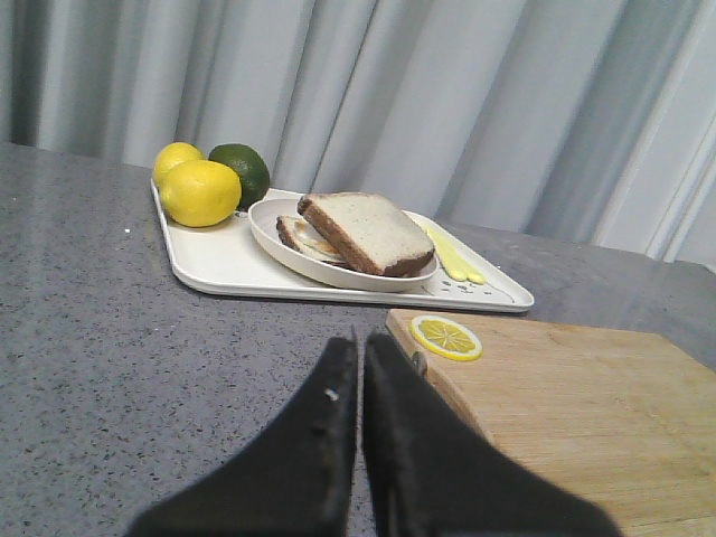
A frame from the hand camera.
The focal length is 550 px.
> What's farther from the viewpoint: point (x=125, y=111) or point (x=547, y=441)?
point (x=125, y=111)
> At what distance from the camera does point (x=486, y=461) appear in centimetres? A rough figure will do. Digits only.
7
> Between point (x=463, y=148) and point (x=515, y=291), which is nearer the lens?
point (x=515, y=291)
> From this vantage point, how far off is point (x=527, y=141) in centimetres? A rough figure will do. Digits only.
88
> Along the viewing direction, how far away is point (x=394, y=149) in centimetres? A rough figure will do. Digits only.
81
